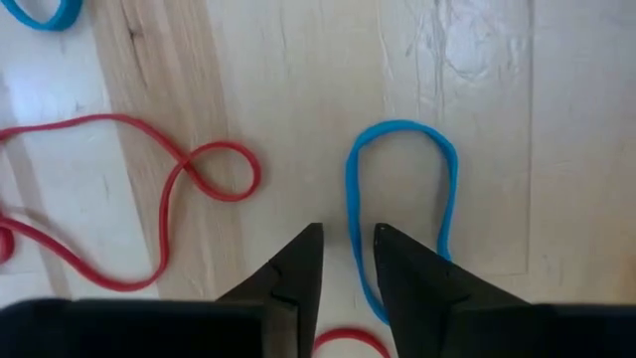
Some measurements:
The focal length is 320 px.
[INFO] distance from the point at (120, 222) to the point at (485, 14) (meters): 0.136
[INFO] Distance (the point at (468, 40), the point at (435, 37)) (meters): 0.009
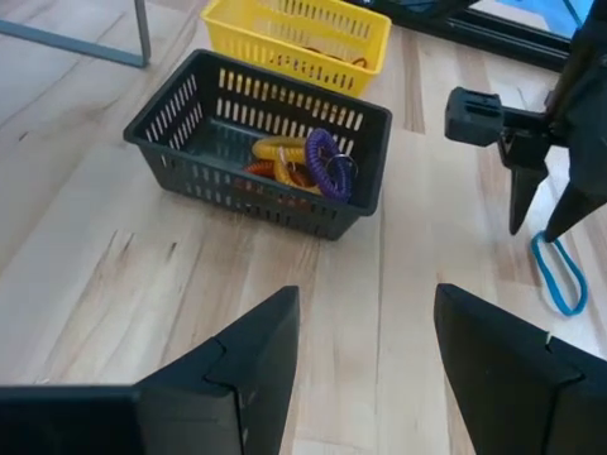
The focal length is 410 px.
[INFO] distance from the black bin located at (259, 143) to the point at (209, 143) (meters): 0.046
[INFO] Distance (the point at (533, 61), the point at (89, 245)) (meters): 0.571
